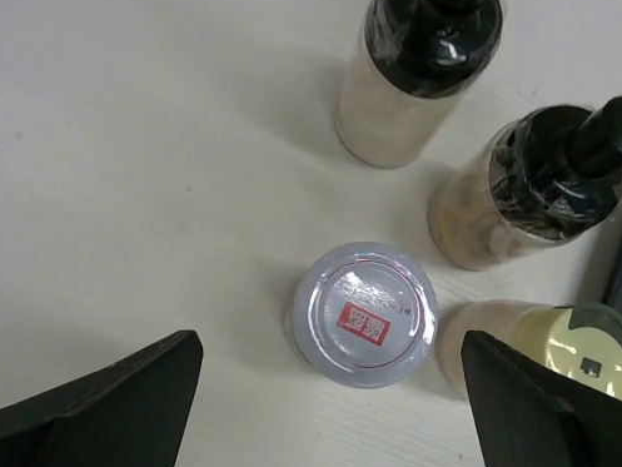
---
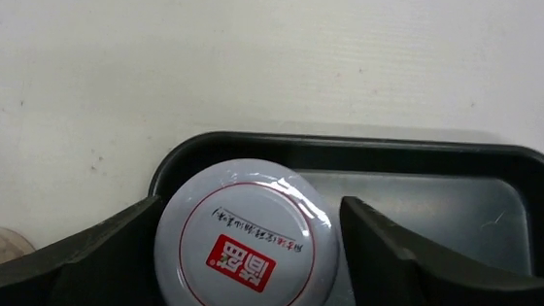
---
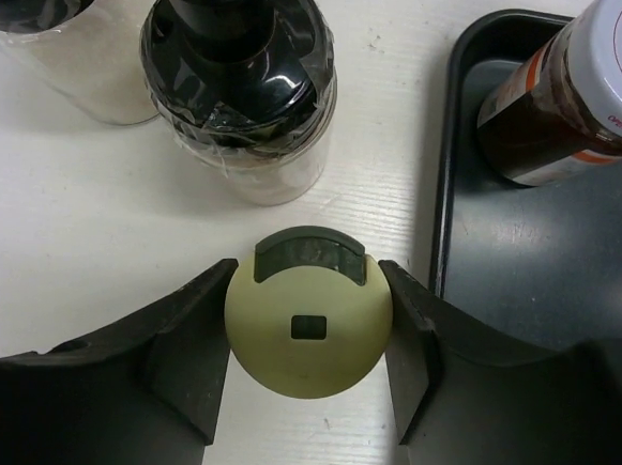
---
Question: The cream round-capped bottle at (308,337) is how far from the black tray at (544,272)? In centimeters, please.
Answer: 17.3 cm

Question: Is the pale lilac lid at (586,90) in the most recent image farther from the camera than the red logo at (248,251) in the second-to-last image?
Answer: Yep

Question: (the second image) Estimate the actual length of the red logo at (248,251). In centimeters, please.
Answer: 2.1 cm

